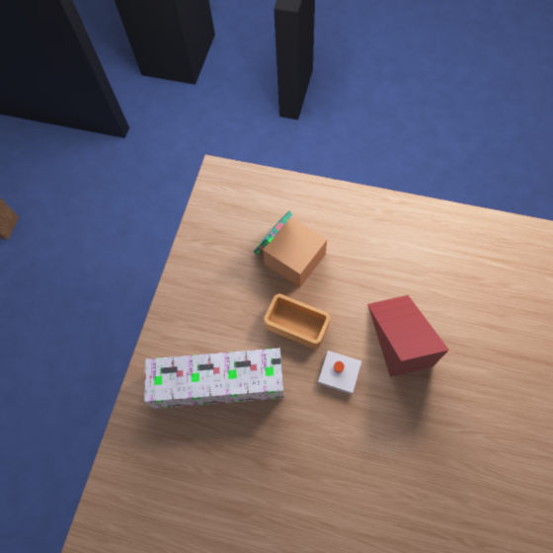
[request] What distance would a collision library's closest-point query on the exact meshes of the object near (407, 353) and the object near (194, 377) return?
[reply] 0.19 meters.
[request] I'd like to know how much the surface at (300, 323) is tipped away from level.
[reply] 0 deg.
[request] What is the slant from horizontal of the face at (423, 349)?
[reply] 39 deg.
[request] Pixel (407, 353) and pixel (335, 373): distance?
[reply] 0.15 meters.
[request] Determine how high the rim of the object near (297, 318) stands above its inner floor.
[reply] 0.03 meters.
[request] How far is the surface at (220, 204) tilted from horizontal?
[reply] 0 deg.
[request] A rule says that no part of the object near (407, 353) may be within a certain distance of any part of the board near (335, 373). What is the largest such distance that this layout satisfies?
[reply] 0.05 meters.
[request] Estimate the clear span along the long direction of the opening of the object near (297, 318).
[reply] 0.10 meters.
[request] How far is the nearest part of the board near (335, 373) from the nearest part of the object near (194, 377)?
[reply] 0.07 meters.
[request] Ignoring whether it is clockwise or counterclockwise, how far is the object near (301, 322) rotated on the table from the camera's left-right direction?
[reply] 24 deg.
